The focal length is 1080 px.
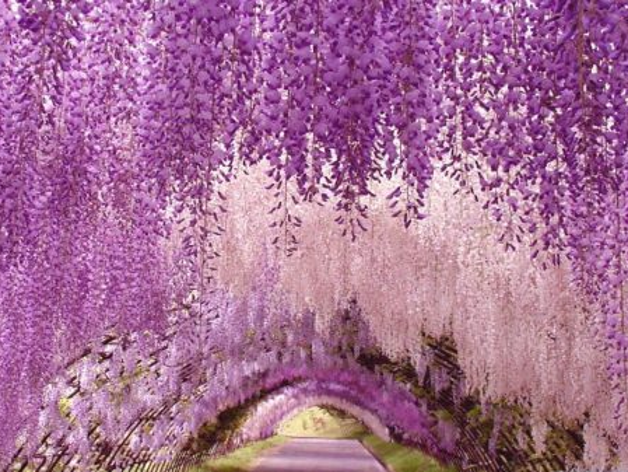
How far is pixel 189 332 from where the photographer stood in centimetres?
1690

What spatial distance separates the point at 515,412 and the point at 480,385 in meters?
3.33

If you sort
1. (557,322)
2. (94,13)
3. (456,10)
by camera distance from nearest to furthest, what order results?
1. (456,10)
2. (94,13)
3. (557,322)

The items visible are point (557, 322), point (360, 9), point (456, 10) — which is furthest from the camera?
point (557, 322)

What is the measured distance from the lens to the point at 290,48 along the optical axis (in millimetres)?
5132

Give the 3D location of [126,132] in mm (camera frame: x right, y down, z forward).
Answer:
(-1720, -950, 9813)

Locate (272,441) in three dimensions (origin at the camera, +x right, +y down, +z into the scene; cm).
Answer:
(-201, 987, 5159)

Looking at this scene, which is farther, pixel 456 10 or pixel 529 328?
pixel 529 328

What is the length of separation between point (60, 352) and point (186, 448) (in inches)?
550

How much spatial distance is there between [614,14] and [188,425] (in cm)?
2068

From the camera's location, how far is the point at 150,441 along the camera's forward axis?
2196 cm

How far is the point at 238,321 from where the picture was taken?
60.3 ft

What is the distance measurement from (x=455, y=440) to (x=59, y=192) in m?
17.8

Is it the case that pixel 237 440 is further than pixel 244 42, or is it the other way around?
pixel 237 440

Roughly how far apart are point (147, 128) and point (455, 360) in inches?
567

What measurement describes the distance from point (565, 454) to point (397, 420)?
32.3 ft

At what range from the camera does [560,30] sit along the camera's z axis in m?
5.27

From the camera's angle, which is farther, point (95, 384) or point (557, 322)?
point (95, 384)

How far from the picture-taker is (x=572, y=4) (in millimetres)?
4288

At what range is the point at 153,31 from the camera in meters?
5.38

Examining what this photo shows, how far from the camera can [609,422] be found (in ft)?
49.0

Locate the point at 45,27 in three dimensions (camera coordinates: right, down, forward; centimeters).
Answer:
(-134, -104, 533)

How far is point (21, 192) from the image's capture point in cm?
717
